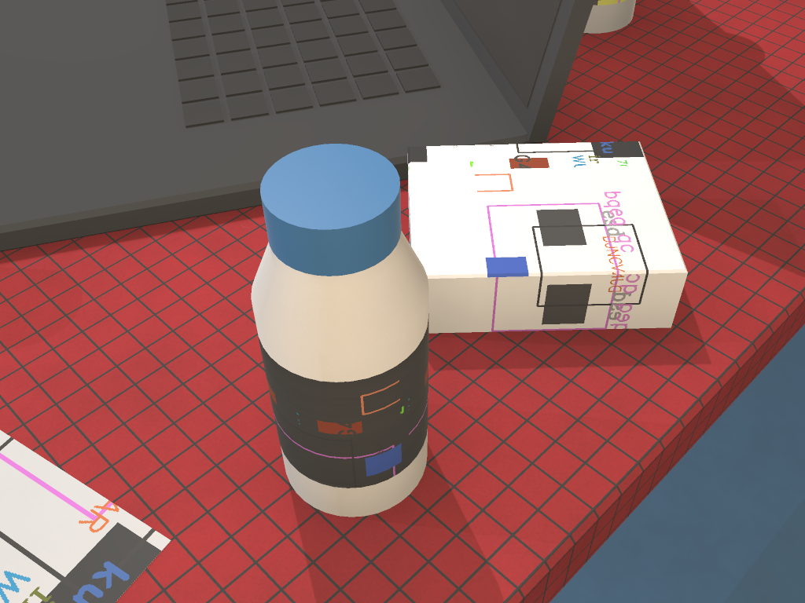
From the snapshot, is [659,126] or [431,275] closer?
[431,275]

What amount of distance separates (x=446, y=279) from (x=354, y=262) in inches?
3.65

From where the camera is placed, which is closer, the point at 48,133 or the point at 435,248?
the point at 435,248

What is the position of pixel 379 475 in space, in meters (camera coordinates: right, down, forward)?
(-0.006, 0.046, 0.227)

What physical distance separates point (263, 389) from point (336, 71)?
0.568 feet

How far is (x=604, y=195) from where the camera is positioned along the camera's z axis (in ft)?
0.970

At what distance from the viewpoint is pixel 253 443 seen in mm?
258

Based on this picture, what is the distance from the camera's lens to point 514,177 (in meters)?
0.303

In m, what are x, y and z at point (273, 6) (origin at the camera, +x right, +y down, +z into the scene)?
(-0.065, -0.148, 0.428)

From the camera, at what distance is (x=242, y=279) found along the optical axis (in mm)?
308

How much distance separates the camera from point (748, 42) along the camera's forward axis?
422 mm

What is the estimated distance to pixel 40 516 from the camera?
24.1 cm

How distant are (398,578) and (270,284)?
9.0 centimetres

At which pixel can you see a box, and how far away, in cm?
(542,237), 28.1 cm

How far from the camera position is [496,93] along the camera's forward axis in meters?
0.370

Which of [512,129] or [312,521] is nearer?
[312,521]

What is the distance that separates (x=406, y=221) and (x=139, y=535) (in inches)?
6.02

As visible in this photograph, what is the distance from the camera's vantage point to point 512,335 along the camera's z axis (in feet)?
0.941
